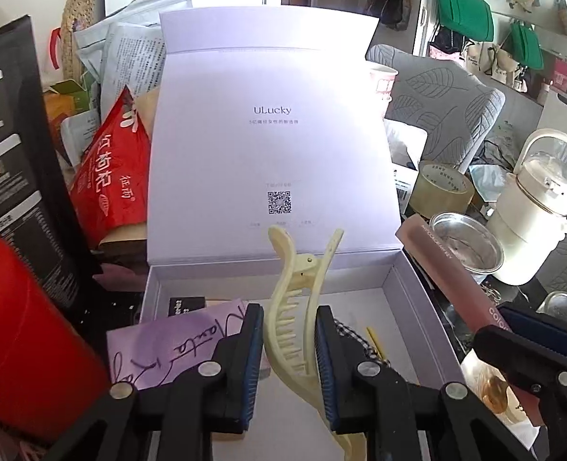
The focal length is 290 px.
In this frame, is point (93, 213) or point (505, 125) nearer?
point (93, 213)

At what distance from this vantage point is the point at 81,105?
0.34 m

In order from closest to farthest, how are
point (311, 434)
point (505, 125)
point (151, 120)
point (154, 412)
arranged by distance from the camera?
point (154, 412) → point (311, 434) → point (151, 120) → point (505, 125)

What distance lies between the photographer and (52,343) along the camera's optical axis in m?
0.12

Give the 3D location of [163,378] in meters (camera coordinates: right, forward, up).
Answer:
(-0.064, 0.131, -0.078)

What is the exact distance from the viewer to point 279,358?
101 mm

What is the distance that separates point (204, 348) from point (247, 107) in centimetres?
20.8

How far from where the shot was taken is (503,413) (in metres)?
0.16

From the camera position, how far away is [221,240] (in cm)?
23.1

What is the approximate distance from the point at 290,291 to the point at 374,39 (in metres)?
2.57

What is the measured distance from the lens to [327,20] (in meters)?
0.24

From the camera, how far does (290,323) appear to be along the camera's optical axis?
0.380 feet

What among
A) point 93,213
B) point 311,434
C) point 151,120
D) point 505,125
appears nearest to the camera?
point 311,434

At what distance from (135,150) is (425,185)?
0.36 metres

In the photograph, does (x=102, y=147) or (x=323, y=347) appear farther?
(x=102, y=147)

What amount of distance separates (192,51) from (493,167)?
1854mm

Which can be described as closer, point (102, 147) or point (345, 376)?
point (345, 376)

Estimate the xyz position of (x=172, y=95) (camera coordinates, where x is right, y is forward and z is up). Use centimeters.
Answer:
(-10.7, 24.6, 13.1)

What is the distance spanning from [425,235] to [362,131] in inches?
6.78

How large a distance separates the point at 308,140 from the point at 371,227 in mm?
96

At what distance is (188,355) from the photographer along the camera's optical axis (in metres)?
0.14

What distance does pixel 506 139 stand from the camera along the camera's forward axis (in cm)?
146.6

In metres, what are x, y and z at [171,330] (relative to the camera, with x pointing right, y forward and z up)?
(-0.065, 0.153, -0.057)
